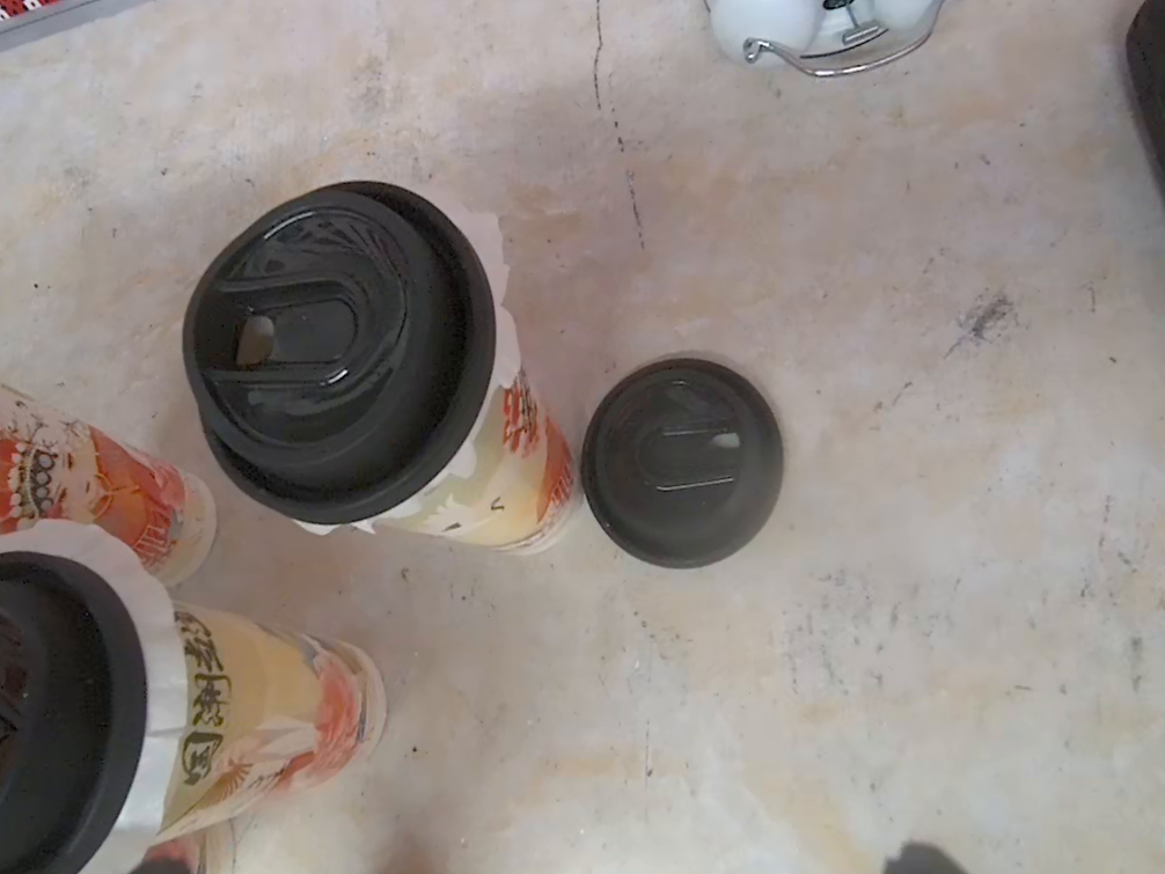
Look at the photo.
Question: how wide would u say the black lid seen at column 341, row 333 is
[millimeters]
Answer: 82 mm

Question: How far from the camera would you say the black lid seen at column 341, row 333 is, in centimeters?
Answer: 20.6 cm

